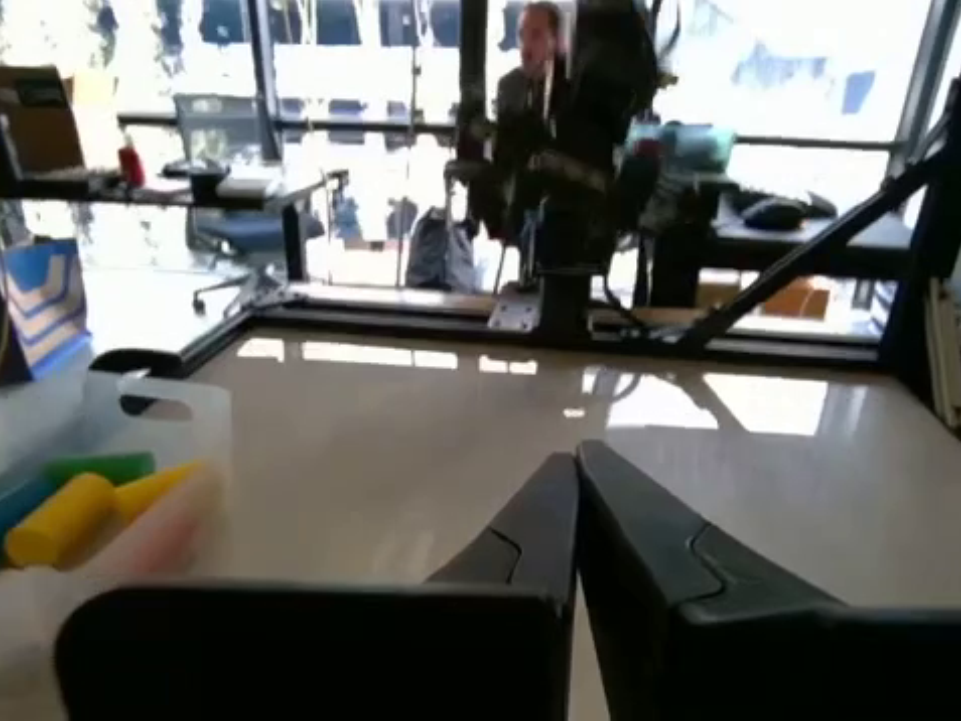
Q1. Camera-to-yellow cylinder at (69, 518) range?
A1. 14.9 inches

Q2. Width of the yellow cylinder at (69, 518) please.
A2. 1.2 inches

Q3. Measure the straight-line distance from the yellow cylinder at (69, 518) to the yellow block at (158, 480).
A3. 2.0 inches

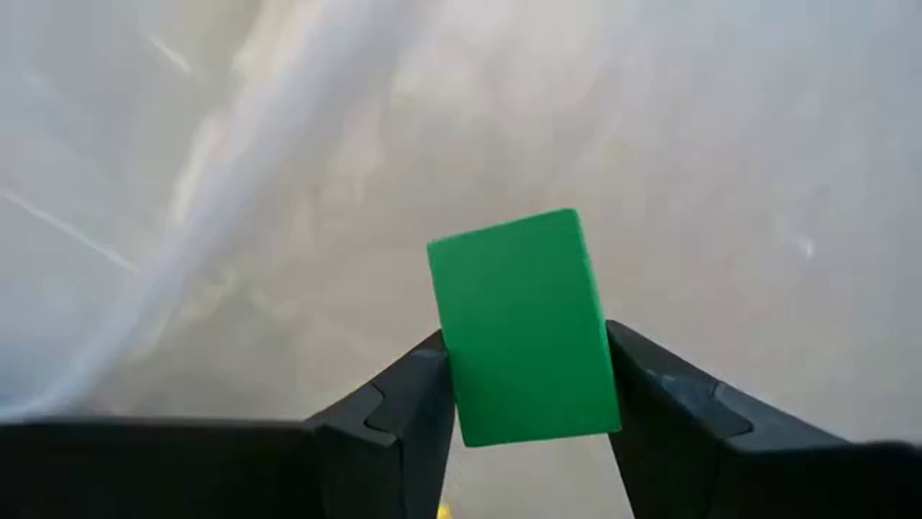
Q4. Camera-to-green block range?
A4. 3.4 inches

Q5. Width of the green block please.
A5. 1.1 inches

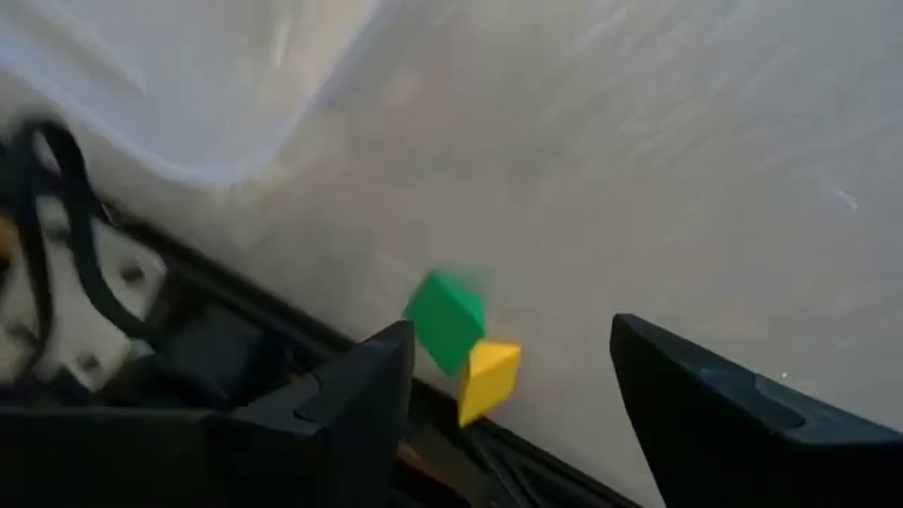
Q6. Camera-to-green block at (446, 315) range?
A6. 8.4 inches

